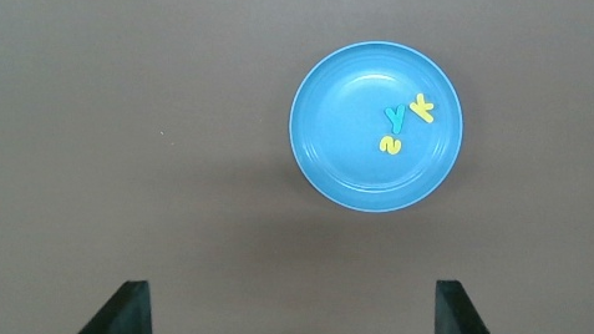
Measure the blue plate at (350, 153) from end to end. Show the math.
Actual span ≈ 19.8 cm
Edges: (289, 126), (462, 126)
Span in pixels = 462 - 289 = 173 px
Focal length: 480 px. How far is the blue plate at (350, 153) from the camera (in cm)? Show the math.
Depth = focal length · actual span / span in pixels = 480 · 19.8 / 173 = 54.9 cm
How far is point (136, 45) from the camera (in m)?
0.579
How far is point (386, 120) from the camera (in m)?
0.568
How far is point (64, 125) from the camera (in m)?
0.593
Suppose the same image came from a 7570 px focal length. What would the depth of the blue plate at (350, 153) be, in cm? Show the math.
Depth = focal length · actual span / span in pixels = 7570 · 19.8 / 173 = 866.4 cm
